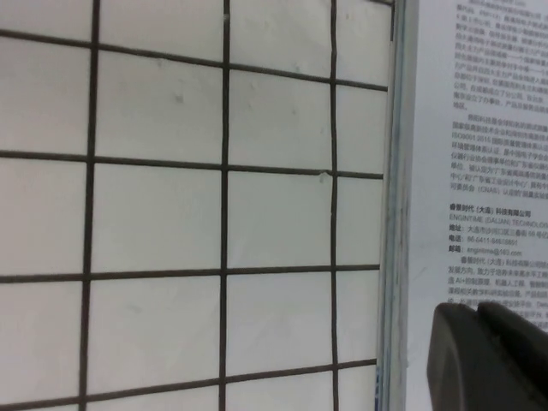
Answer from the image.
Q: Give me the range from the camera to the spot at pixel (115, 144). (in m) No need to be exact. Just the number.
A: 0.20
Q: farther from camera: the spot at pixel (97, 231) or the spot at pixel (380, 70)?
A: spot at pixel (380, 70)
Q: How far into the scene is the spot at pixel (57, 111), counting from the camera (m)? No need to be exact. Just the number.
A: 0.20
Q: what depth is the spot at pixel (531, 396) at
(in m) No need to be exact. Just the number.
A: 0.07
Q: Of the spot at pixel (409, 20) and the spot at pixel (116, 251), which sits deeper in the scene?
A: spot at pixel (409, 20)
